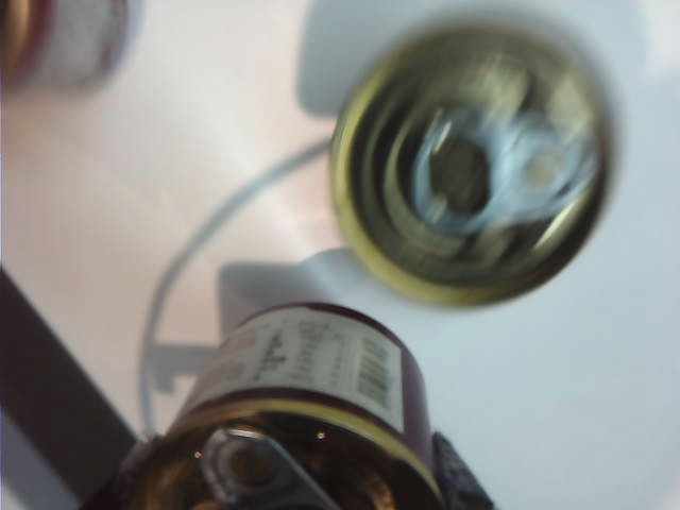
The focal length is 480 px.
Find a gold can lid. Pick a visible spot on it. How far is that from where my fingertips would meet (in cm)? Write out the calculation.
Where the fingertips would meet: pixel (300, 441), depth ≈ 9.6 cm
Gold can lid: pixel (471, 156), depth ≈ 9.8 cm
Forward = object depth - fingertip depth = 9.8 - 9.6 = 0.2 cm
Right of the fingertips ≈ 3.4 cm
Down from the fingertips ≈ -5.7 cm
Total distance = √(forward² + right² + down²) = √(0.2² + 3.4² + (-5.7)²) = 6.6 cm
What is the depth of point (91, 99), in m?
0.14
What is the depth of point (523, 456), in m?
0.16
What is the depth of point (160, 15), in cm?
12.7
